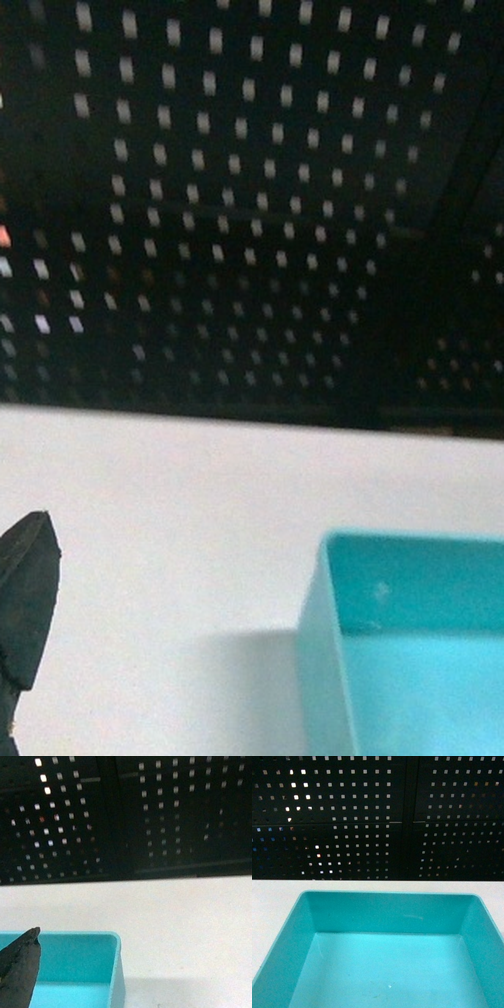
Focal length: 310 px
- the box at x=65, y=990 separation from fingertips: 34.6 cm
